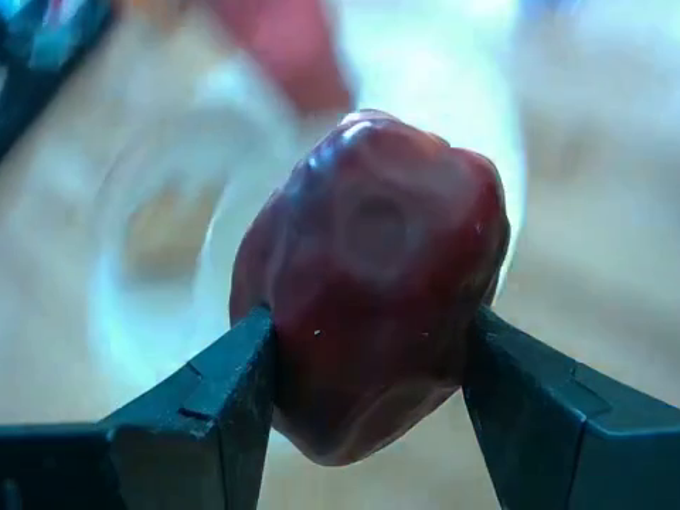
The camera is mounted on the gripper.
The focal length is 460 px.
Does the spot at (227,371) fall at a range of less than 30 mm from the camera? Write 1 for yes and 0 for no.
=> 0
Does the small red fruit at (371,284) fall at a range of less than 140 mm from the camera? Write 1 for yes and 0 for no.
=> 1
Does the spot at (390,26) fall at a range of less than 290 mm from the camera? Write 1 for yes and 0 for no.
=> 0
